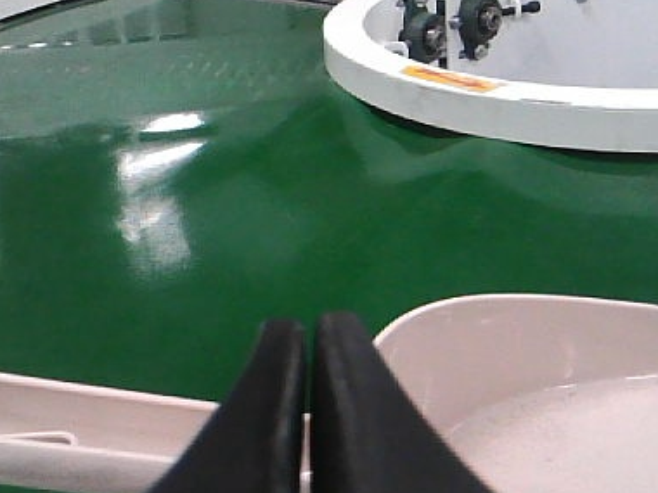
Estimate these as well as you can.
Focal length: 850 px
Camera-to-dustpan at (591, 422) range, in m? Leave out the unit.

0.346

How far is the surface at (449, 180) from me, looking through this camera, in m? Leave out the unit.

0.561

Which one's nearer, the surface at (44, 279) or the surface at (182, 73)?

surface at (44, 279)

